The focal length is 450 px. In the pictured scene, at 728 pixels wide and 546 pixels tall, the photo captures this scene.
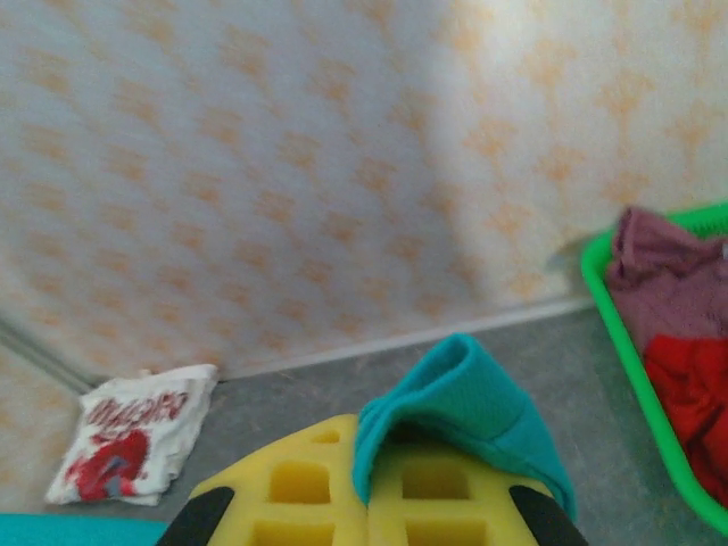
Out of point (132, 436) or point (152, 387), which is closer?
point (132, 436)

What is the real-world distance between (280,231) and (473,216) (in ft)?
0.860

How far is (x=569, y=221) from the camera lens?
57.9 cm

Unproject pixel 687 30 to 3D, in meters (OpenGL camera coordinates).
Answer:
(0.306, 0.229, -0.423)

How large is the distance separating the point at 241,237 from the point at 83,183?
0.695 feet

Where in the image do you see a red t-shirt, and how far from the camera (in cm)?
(693, 398), 41.7 cm

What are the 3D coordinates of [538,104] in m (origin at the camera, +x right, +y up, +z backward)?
(0.184, 0.179, -0.478)

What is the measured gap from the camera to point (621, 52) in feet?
1.441

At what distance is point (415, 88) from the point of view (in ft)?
1.555

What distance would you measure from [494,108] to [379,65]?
0.438 feet

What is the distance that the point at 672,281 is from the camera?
1.853ft

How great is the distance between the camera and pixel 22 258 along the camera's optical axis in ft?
2.227

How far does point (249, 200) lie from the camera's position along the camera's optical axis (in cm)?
58.4

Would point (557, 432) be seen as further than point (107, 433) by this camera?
No

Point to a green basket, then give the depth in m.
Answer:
(610, 329), 0.486 m

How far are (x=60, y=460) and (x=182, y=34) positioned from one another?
79.8 centimetres

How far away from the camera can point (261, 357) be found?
0.809 metres

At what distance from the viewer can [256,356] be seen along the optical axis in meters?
0.811

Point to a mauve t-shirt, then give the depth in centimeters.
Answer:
[666,269], 56.7 centimeters
